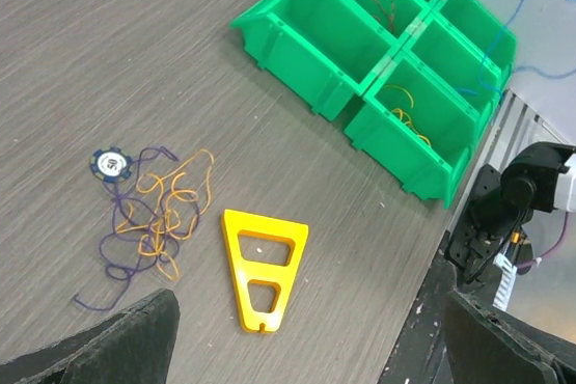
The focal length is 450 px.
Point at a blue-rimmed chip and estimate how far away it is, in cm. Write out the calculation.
Location: (109, 161)
Endpoints: (111, 147), (111, 182)
Size in pixels = 182 - 147 = 35 px
Physical size ≈ 3.7 cm
Distance from the camera = focal length * physical size / size in pixels = 450 * 3.7 / 35 = 47.6 cm
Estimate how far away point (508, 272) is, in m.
0.646
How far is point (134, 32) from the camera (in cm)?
52.0
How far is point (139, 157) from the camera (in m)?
0.468
